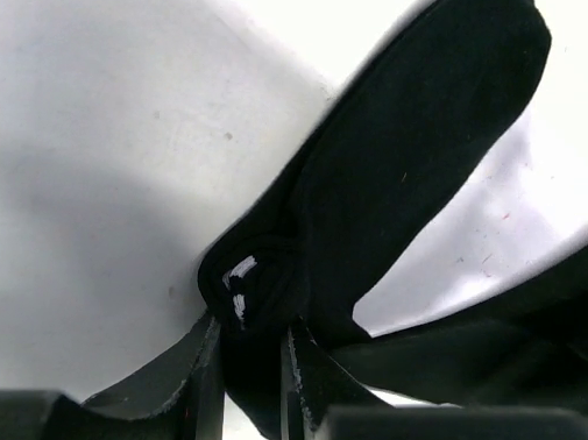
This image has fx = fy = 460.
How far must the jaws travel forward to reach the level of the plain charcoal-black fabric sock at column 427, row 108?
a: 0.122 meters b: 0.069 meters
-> b
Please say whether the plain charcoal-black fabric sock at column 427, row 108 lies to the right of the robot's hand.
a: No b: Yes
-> b
